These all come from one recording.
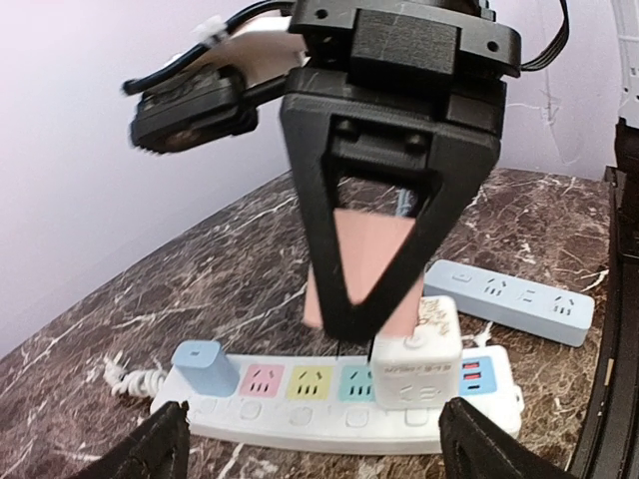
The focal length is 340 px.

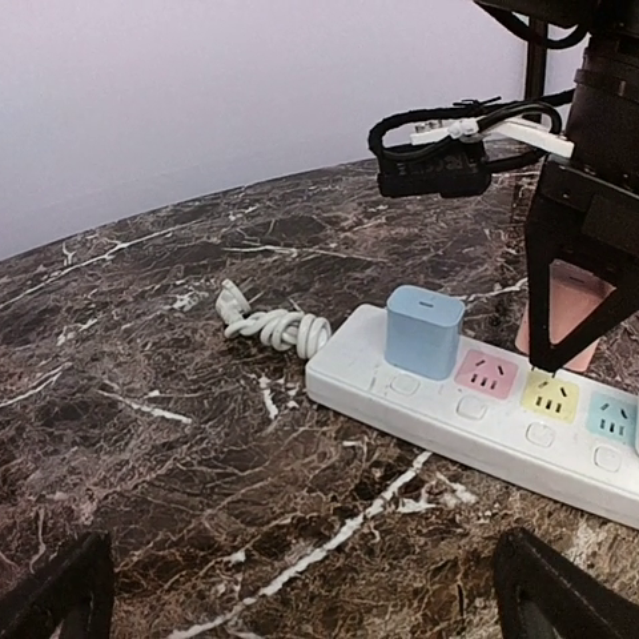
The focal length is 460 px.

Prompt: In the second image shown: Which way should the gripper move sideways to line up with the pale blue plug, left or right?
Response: right

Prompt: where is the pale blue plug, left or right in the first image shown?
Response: left

